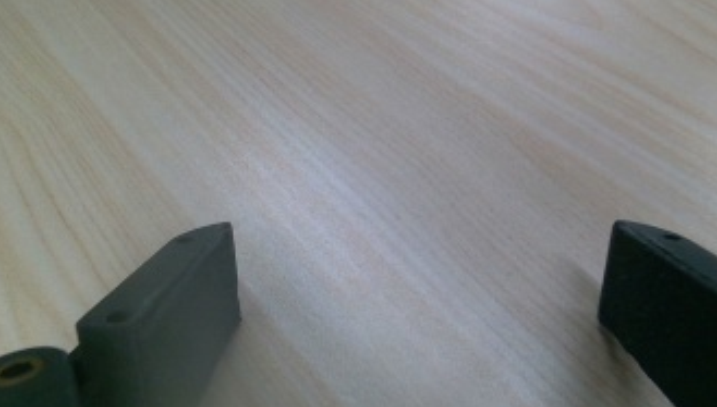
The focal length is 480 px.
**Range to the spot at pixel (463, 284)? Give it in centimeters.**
Around 11 cm.

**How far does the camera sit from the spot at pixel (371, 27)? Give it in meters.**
Looks like 0.15 m.

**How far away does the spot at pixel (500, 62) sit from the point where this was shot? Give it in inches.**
Maybe 6 in.

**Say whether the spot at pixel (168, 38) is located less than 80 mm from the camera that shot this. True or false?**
False.

